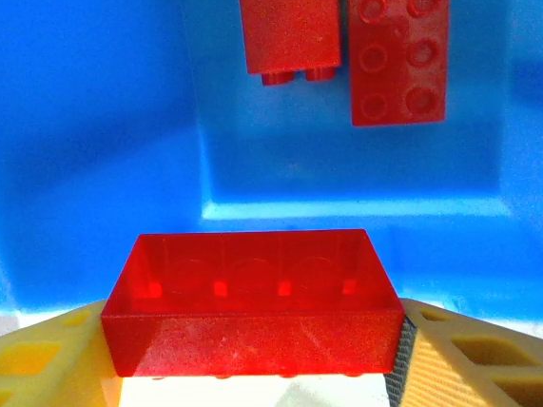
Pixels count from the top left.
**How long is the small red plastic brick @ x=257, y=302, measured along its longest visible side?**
Probably 61 mm.

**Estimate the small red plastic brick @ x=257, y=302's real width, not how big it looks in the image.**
About 32 mm, judging by the image.

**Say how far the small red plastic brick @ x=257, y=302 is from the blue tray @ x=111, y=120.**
It comes to 73 mm.

